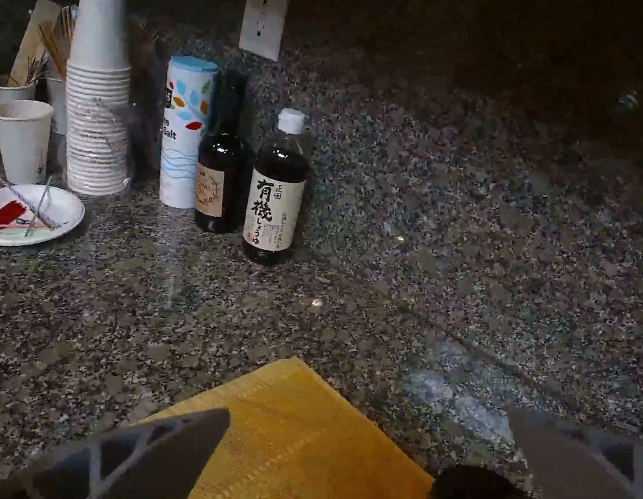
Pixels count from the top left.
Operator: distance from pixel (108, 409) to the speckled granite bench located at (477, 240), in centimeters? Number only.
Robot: 43.1
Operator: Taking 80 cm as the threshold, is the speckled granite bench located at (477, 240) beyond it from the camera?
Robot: no
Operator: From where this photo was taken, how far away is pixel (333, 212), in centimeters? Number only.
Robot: 60.9
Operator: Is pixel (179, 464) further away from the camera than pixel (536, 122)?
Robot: no
